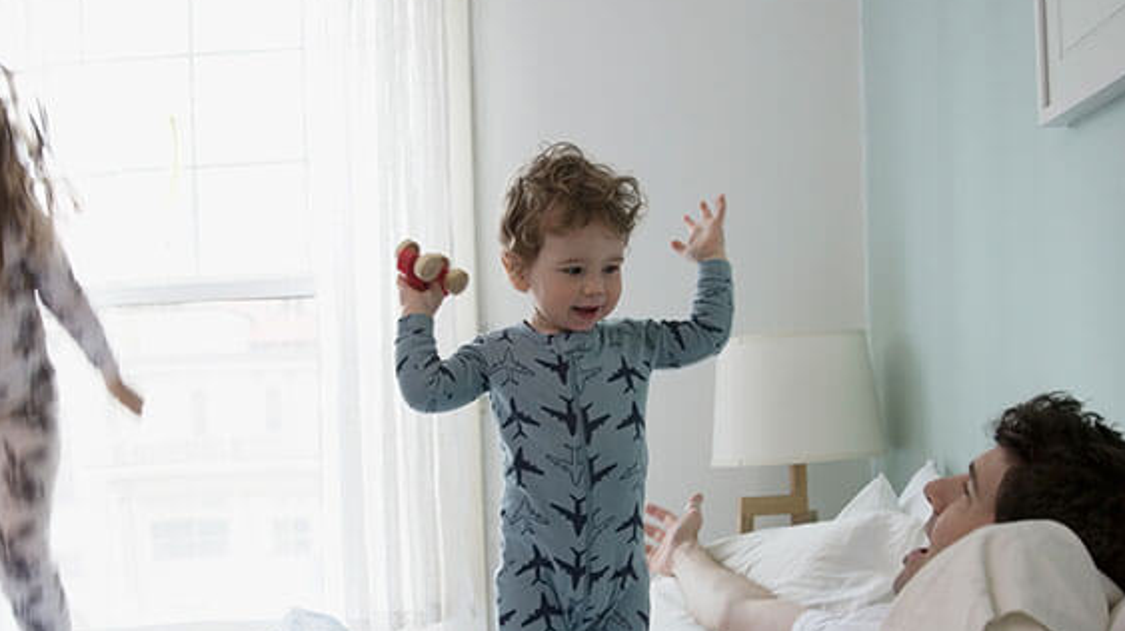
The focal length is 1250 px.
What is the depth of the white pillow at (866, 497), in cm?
263.1
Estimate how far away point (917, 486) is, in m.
2.445
